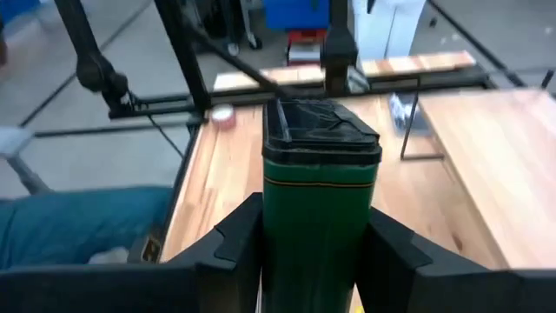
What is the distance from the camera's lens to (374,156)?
7.1cm

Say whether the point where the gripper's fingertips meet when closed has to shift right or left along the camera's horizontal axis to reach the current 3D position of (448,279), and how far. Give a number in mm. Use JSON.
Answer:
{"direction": "right", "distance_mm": 20}

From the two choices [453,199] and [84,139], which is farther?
[84,139]

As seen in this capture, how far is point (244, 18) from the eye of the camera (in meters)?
2.464

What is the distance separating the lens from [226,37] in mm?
2579

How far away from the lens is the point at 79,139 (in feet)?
6.542

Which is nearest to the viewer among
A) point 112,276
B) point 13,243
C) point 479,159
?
point 112,276

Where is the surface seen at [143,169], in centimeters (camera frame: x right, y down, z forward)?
(-82.2, 6.3, 170.2)

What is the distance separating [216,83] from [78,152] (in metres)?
1.572

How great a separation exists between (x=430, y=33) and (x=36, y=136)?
329.3 centimetres

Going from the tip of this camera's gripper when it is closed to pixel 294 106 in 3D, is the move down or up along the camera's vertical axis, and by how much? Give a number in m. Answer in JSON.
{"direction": "up", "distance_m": 0.037}

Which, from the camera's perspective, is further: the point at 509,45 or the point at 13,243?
the point at 509,45

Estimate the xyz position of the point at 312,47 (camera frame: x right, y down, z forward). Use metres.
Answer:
(0.258, -0.872, 2.206)

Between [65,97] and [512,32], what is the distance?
3.807m

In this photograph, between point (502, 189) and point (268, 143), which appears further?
point (502, 189)

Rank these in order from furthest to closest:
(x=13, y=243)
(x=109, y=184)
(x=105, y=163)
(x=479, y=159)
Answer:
(x=105, y=163)
(x=109, y=184)
(x=13, y=243)
(x=479, y=159)

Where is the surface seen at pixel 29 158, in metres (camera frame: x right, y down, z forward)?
(-1.717, 0.000, 1.920)

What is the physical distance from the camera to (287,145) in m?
0.069

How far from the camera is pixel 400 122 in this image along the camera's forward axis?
0.643 metres

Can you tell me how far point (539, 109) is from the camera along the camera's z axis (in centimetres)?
42.6

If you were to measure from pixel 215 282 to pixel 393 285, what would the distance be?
4.5 centimetres

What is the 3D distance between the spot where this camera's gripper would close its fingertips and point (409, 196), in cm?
47.1

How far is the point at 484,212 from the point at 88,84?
0.861 meters

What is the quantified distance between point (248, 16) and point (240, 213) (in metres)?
2.733

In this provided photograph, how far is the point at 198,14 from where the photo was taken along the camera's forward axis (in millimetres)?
2539

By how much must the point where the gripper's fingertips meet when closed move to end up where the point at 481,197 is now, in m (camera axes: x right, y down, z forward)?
(0.231, 0.028, 0.225)

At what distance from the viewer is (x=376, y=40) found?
6.086 feet
